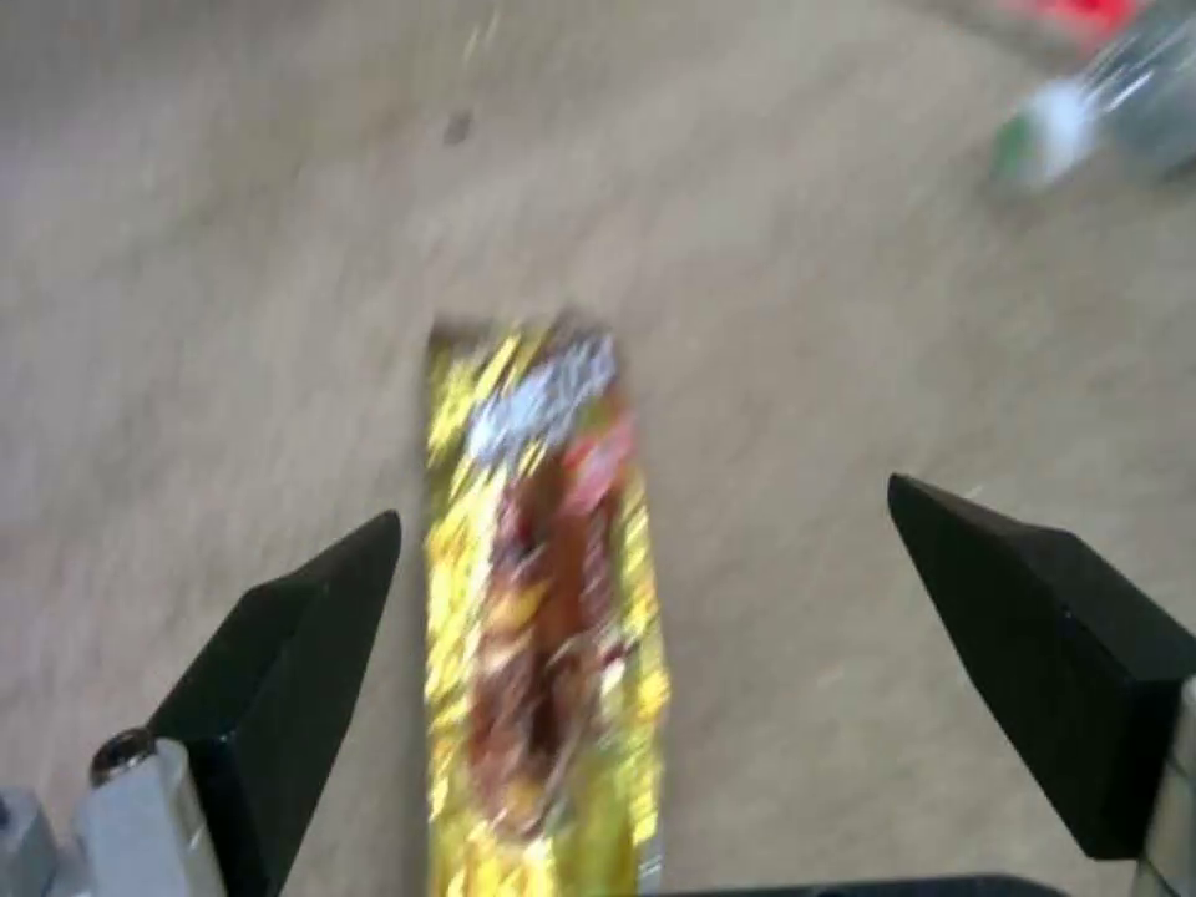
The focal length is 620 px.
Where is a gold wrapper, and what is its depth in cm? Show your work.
Position in the image: (548, 598)
Edge pixels: (426, 603), (657, 603)
Span in pixels = 657 - 426 = 231 px
Actual span ~ 7.4 cm
Depth = focal length * actual span / span in pixels = 620 * 7.4 / 231 = 19.9 cm
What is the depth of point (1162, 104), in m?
0.286
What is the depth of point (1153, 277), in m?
0.285
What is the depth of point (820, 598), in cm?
21.2
